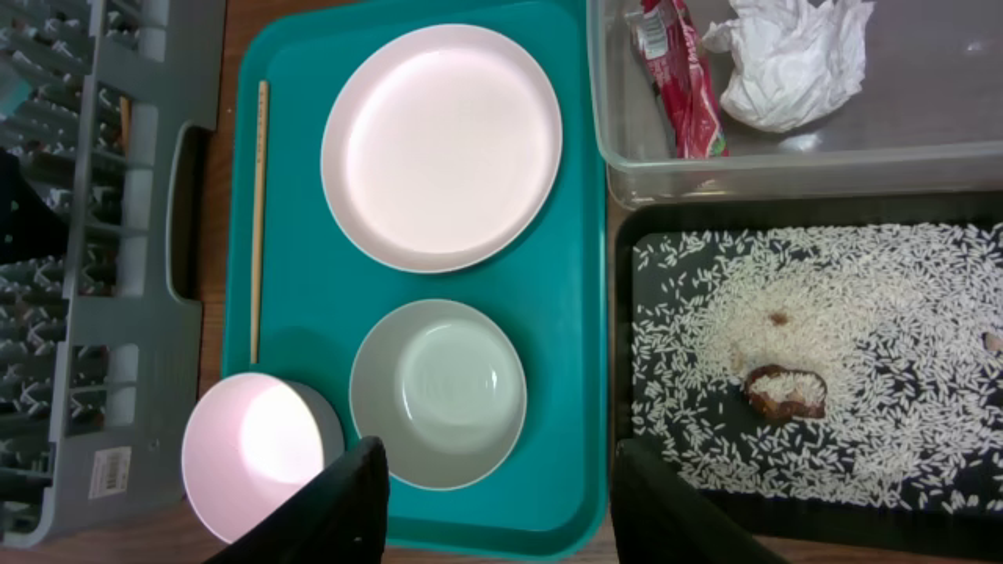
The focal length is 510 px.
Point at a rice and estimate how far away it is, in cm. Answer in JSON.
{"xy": [848, 298], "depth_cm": 30.7}
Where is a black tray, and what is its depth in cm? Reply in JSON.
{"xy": [622, 314], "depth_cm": 34.0}
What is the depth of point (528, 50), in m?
0.38
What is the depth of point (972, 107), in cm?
29.7
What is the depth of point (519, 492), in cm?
34.9
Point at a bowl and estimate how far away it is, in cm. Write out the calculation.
Location: (436, 390)
Endpoints: (438, 300), (438, 489)
Size in pixels = 489 - 300 = 189 px
Real size ≈ 12.7 cm
Distance = focal length * real size / size in pixels = 510 * 12.7 / 189 = 34.3 cm
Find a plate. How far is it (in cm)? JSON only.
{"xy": [442, 144], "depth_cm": 38.7}
